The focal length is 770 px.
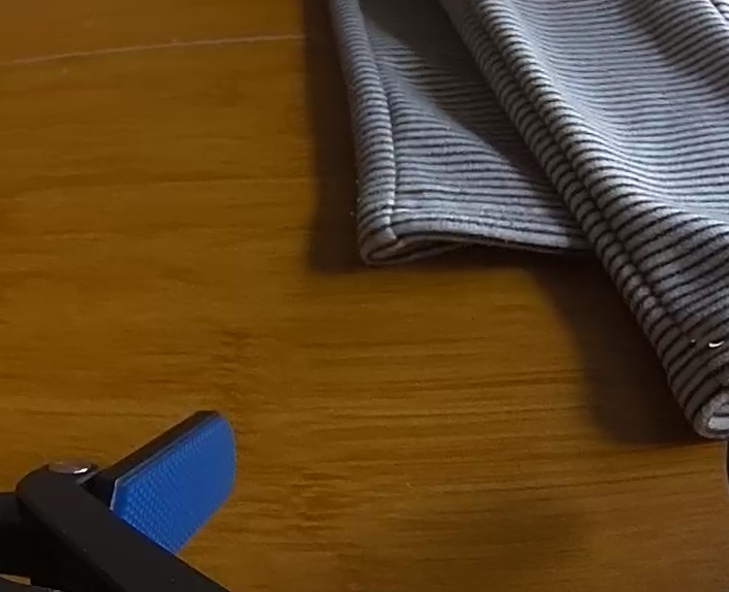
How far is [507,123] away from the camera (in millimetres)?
251

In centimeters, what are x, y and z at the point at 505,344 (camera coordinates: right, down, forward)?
(3.7, 1.3, 20.3)

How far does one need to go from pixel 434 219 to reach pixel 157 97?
0.453 feet

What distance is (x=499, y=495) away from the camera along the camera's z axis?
175 millimetres

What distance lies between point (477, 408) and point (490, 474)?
0.74 inches

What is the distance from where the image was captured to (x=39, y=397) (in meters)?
0.202

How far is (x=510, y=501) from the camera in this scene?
17.4cm

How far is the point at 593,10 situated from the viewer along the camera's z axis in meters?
0.283

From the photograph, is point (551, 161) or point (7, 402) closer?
point (7, 402)

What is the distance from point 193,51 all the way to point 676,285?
0.726ft

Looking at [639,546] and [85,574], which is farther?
[639,546]

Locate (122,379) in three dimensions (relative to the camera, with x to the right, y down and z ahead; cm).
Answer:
(-6.7, 2.3, 20.5)

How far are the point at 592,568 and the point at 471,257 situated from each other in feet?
0.324

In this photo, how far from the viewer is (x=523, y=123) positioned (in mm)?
238

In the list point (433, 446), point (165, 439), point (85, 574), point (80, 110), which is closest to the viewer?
point (85, 574)

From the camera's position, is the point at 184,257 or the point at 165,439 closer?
the point at 165,439

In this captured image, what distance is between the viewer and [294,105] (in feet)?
0.915

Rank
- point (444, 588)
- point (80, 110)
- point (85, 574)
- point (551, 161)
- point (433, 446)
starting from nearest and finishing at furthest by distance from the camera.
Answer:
point (85, 574)
point (444, 588)
point (433, 446)
point (551, 161)
point (80, 110)

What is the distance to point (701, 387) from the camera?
0.557 feet

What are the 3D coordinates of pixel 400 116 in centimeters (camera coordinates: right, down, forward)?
(1.1, -5.9, 25.0)

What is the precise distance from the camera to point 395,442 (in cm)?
18.7

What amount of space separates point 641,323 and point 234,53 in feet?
0.660

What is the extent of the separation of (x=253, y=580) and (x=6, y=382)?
0.312 feet
